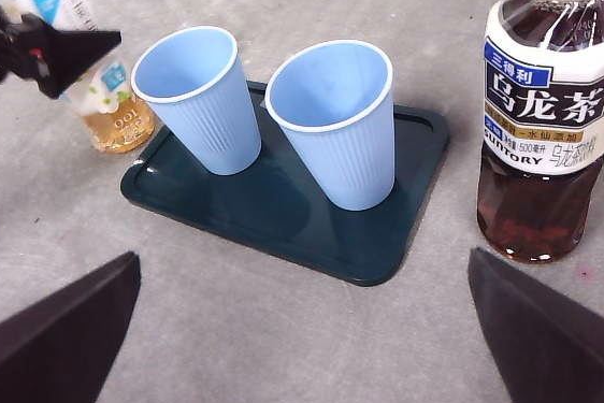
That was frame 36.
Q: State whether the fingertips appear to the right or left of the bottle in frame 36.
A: right
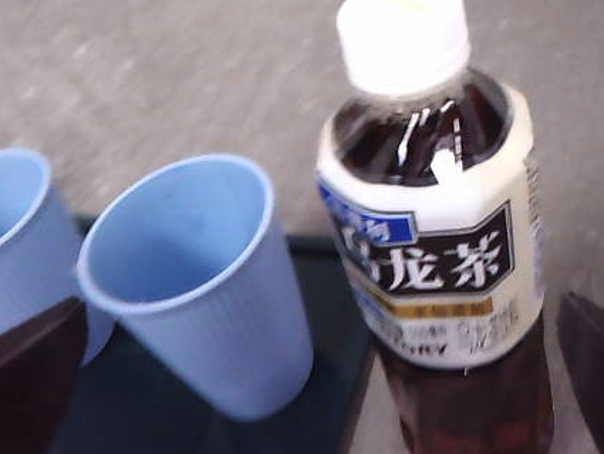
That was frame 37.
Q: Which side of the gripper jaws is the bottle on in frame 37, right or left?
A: right
